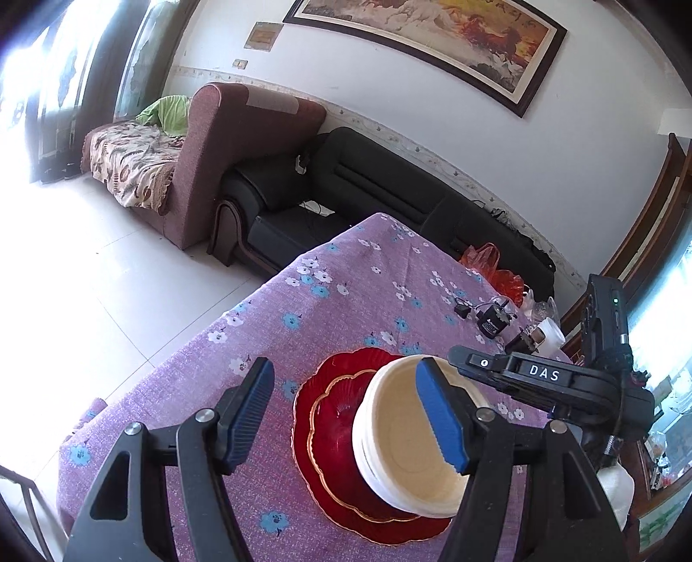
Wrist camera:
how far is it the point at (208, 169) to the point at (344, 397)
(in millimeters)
Approximately 1222 mm
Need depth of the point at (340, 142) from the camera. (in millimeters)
Approximately 1464 mm
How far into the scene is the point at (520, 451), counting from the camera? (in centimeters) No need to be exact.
Approximately 6 cm
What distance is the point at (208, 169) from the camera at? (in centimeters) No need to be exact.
Approximately 103 cm
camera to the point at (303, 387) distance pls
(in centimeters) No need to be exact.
Approximately 21 cm
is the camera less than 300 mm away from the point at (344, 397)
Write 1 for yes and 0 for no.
1
